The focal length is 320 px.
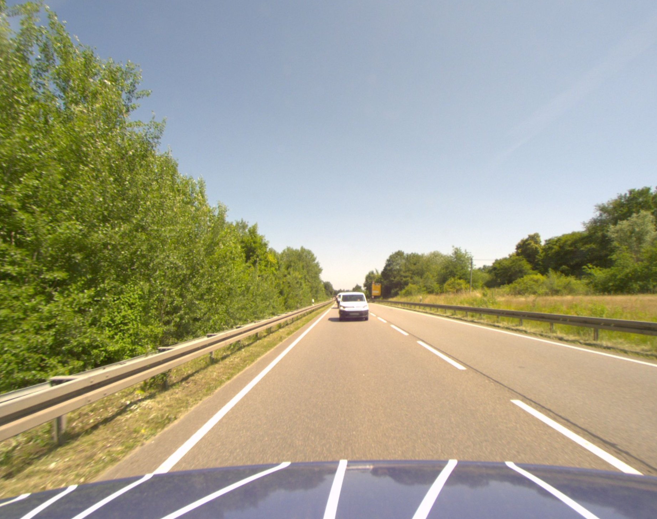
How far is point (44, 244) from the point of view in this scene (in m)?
5.21

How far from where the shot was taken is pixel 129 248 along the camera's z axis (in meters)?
7.28

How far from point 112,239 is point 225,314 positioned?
27.8 ft

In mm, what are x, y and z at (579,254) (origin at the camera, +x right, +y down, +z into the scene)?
(48820, -894, 60934)

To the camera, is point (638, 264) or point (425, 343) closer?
point (425, 343)

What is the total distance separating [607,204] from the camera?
56023mm

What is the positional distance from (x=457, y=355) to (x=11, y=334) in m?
8.54

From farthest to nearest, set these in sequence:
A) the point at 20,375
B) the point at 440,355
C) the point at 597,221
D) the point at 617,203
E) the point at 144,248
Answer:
the point at 597,221 > the point at 617,203 > the point at 144,248 > the point at 440,355 > the point at 20,375

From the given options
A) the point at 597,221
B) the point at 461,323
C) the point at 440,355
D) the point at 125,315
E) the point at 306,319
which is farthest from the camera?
the point at 597,221

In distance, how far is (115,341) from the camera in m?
7.08

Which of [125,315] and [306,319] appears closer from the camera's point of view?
[125,315]

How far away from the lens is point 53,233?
5801 mm

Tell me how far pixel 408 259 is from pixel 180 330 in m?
69.3

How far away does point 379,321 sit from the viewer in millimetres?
19489

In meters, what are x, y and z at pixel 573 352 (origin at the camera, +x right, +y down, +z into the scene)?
(6.44, 2.43, 7.92)

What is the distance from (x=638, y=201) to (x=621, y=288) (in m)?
22.7

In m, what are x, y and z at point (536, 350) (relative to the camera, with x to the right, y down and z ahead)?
(5.82, 2.52, 8.49)

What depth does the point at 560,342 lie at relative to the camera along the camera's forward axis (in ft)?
30.9

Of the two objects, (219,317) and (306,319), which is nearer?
(219,317)

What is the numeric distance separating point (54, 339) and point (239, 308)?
913cm

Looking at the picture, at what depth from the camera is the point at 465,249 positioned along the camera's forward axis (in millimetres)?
56684

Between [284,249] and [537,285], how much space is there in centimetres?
5243

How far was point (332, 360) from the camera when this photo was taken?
8.22 metres
